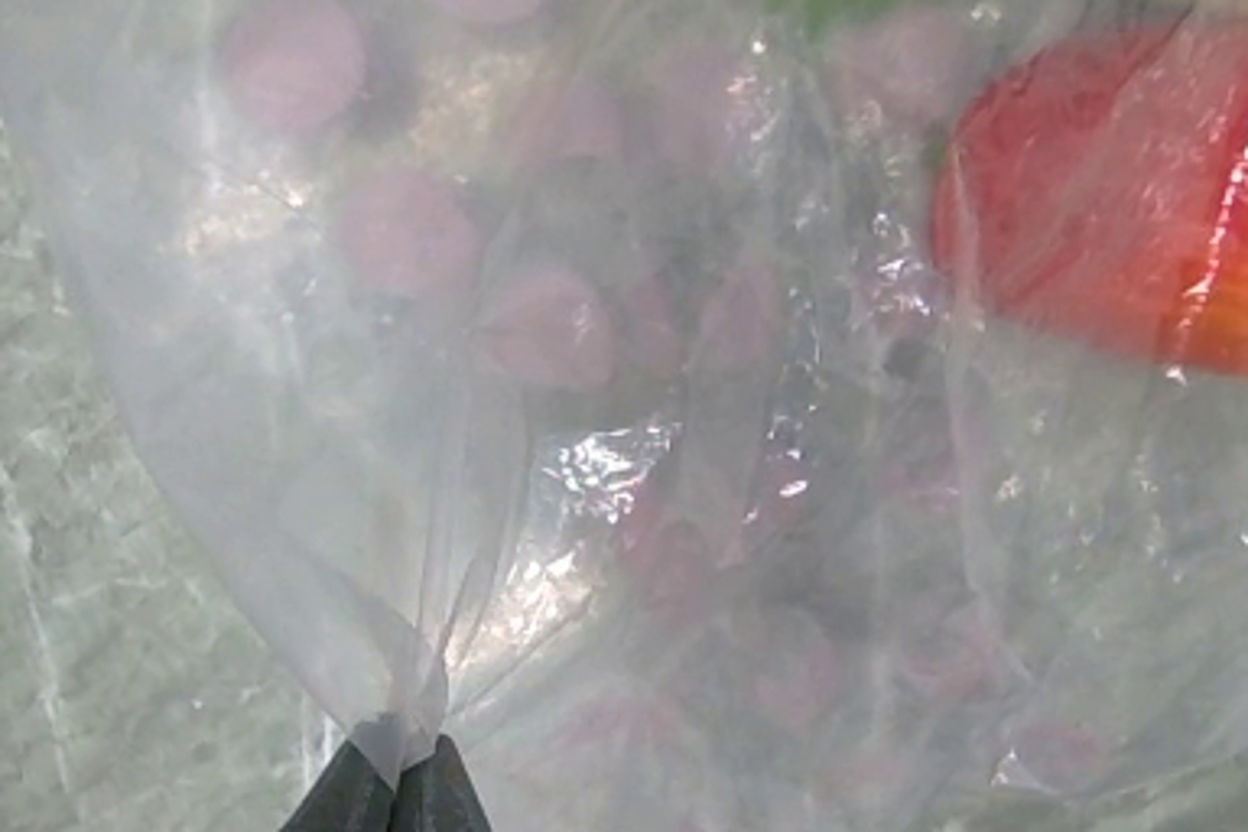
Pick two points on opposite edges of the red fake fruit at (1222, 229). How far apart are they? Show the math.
Actual span ~ 6.3 cm
Endpoints: (1206, 370), (1247, 28)
Span in pixels = sqrt((1247 - 1206)**2 + (370 - 28)**2) = 344 px
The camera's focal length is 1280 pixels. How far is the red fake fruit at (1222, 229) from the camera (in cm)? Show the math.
Distance from the camera = focal length * actual span / span in pixels = 1280 * 6.3 / 344 = 23.4 cm
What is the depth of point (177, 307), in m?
0.28
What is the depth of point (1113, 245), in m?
0.24
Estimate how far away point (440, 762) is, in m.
0.13
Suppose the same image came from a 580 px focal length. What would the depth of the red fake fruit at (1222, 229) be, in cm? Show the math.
Distance from the camera = focal length * actual span / span in pixels = 580 * 6.3 / 344 = 10.6 cm
